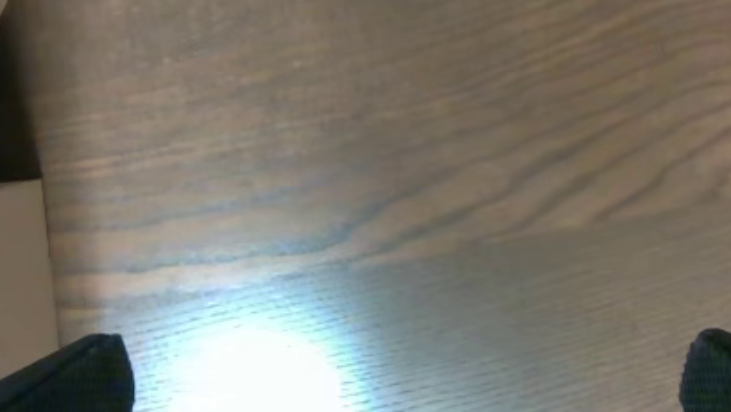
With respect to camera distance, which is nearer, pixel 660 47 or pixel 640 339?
pixel 660 47

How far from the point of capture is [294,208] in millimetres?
338

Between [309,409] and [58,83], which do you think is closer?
[58,83]

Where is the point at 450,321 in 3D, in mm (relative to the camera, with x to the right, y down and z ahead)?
(51, 68, 349)

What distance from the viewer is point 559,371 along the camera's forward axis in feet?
1.161

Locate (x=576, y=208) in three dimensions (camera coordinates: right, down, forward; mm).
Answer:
(125, 2, 338)

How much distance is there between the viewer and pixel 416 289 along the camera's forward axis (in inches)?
13.60

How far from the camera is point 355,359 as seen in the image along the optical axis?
0.352m

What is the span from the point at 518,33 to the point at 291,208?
165 mm

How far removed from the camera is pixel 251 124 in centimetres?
33.1

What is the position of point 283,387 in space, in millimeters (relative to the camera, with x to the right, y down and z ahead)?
(-47, 107, 355)

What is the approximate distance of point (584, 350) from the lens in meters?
0.352

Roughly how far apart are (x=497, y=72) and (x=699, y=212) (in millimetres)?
150

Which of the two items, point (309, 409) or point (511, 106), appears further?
point (309, 409)

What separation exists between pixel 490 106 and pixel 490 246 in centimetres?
8.2

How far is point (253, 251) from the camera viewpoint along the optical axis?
342 mm

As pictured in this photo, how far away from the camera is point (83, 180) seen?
0.336 metres

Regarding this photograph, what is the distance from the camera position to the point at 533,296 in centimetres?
34.6

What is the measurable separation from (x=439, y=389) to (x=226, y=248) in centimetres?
15.2

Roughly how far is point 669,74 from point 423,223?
0.169 m

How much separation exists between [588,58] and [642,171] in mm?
75
